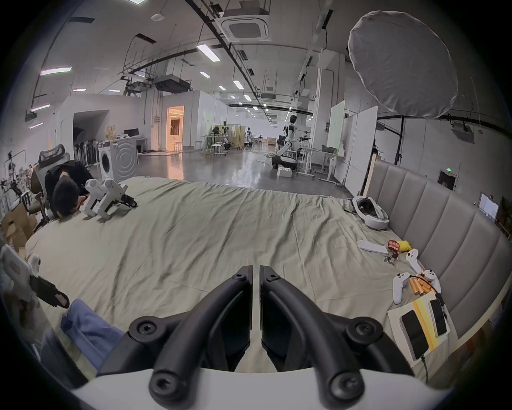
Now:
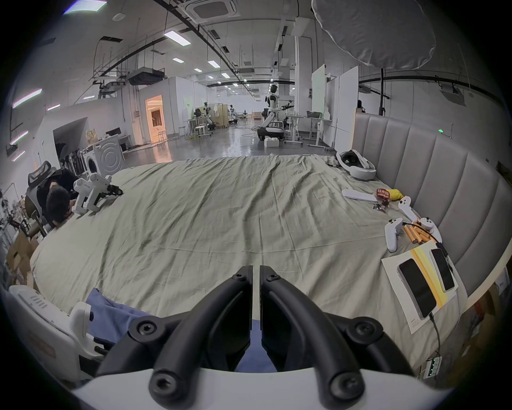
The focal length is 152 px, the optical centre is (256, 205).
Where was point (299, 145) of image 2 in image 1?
[311, 178]
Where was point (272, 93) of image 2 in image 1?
[291, 123]
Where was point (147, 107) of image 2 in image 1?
[168, 115]
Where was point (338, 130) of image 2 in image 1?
[351, 167]
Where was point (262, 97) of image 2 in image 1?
[279, 124]
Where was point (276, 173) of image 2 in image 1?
[296, 216]
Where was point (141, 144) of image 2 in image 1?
[156, 150]
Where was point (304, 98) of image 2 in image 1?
[321, 131]
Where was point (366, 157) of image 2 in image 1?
[380, 205]
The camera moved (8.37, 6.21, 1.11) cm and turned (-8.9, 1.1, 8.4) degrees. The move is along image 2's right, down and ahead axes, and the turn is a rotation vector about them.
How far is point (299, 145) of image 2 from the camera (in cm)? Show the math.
Same point in image 1: (311, 178)
Lens distortion: small
Without the rotation = (311, 178) rotated by (8.9, -1.1, -8.4) degrees = (304, 145)
Disparity in x = 304 - 299 = 5 px, too small to triangulate
Depth by eye ≈ 342.7 cm
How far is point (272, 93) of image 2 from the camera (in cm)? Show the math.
Same point in image 1: (291, 123)
Lens distortion: too large to triangulate
Depth by eye ≈ 315.4 cm
